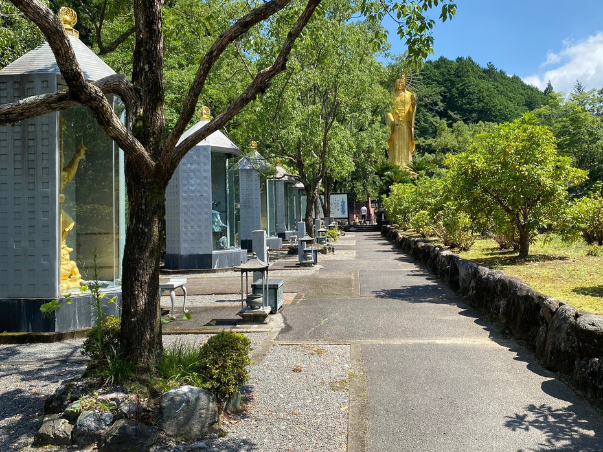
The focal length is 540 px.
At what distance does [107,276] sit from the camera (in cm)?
873

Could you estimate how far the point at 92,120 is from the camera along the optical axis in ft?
27.8

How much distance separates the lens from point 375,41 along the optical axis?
23.1 ft

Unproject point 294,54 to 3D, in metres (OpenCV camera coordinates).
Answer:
(-0.24, -5.91, 18.34)

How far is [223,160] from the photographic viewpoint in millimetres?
16432

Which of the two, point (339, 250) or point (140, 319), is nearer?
point (140, 319)

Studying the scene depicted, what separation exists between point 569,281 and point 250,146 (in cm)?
1248

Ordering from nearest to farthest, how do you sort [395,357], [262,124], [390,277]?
[395,357] < [390,277] < [262,124]

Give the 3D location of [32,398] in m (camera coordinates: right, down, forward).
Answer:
(-2.44, 1.57, 4.96)

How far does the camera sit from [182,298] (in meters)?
11.1

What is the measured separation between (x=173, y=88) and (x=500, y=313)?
1496cm

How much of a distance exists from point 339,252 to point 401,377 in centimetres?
1662

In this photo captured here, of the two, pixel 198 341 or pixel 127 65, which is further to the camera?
pixel 127 65

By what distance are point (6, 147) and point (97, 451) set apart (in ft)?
16.0

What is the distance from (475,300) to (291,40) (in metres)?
5.94

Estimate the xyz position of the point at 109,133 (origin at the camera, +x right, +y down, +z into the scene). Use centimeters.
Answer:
(-151, -73, 427)

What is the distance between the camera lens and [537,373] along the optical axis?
5.41m

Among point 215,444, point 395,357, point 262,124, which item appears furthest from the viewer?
point 262,124

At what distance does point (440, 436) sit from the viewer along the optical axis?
13.2 feet

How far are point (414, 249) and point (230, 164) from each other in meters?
6.66

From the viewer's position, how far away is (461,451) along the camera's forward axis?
3.78m

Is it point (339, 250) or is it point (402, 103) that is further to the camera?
point (402, 103)

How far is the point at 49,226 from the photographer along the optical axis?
7198mm
